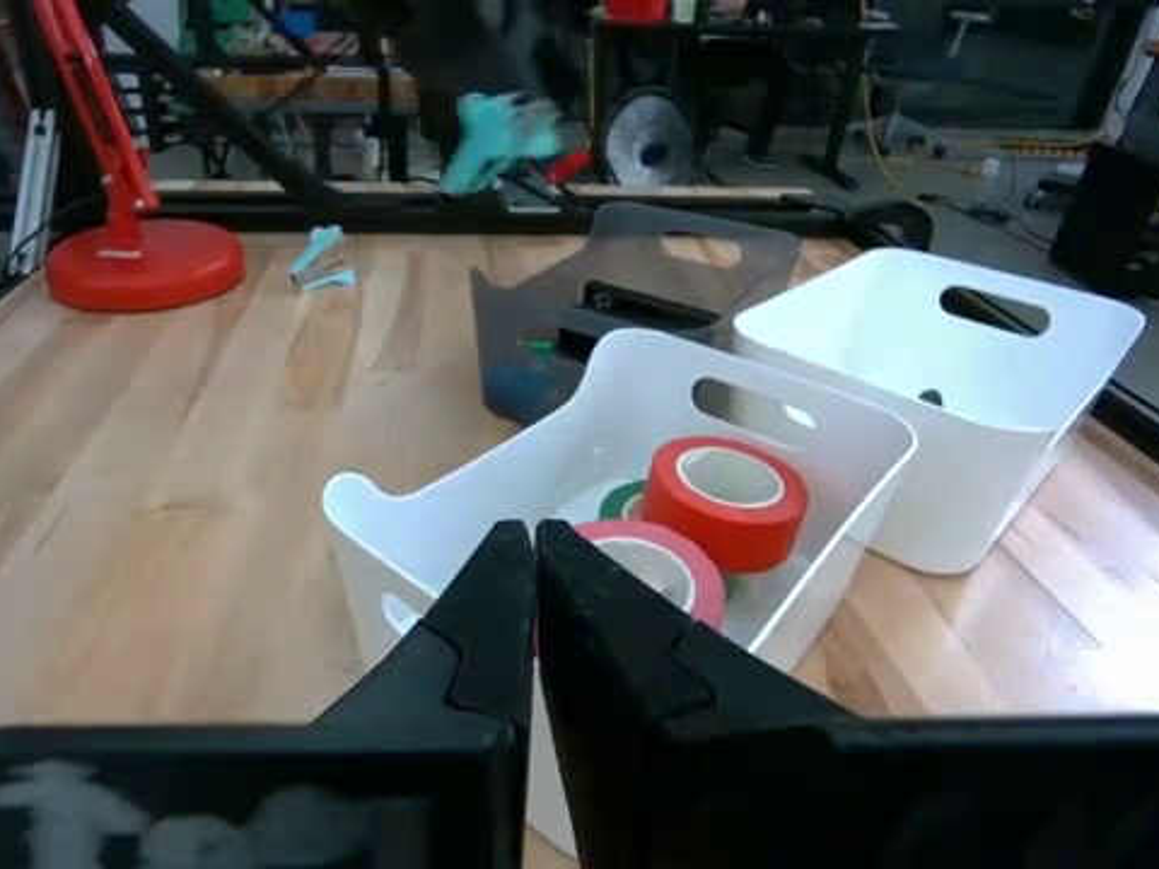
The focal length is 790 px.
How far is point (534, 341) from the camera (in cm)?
45.2
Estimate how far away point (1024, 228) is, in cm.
334.8
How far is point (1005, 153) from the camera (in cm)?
389.3
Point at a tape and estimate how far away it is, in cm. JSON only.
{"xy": [727, 496], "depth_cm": 30.9}
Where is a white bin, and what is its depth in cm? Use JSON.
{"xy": [534, 486], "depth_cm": 33.4}
